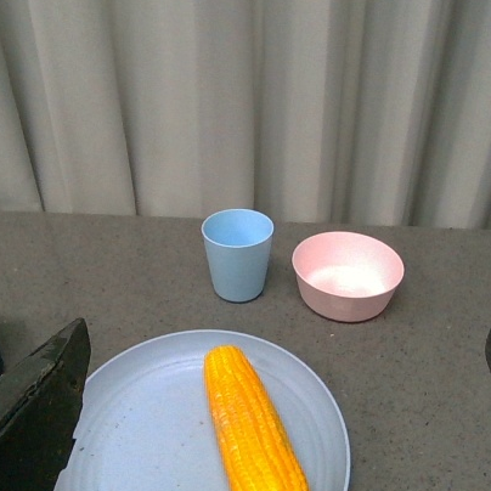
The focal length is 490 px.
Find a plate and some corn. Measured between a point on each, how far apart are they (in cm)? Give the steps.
Plate: at (142, 436), depth ≈ 39.2 cm
Corn: at (253, 428), depth ≈ 34.4 cm
Gap in the image plane ≈ 9.3 cm
Depth gap = 39.2 - 34.4 = 4.8 cm
Total distance = sqrt(gap in the image plane^2 + depth gap^2) = sqrt(9.3^2 + 4.8^2) = 10.5 cm
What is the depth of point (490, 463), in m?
0.37
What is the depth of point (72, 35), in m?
0.58
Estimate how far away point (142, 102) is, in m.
0.64
